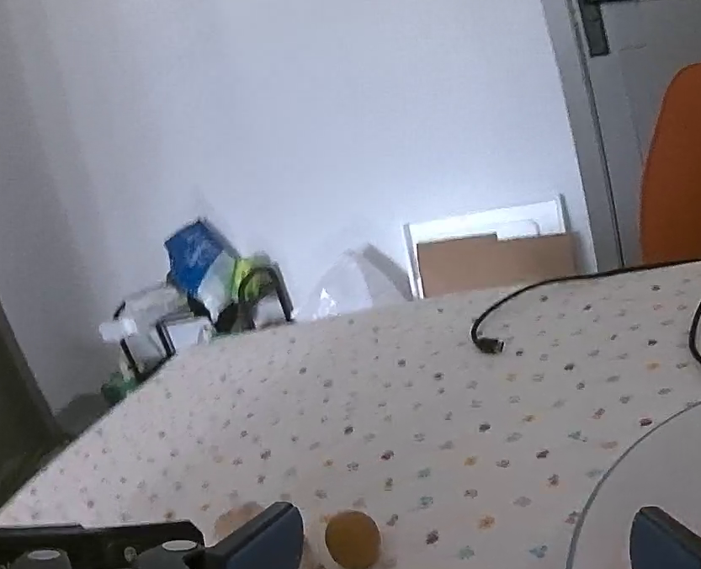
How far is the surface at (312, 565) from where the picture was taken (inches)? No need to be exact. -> The surface at (312, 565) sits about 11 inches away.
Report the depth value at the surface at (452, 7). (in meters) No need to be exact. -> Maybe 1.56 meters.
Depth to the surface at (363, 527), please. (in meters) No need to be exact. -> I'd estimate 0.26 meters.
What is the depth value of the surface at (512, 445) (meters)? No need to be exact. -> Somewhere near 0.31 meters.
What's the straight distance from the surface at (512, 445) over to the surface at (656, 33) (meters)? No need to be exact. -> About 1.44 meters, straight-line.
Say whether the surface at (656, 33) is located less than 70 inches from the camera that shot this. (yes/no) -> Yes
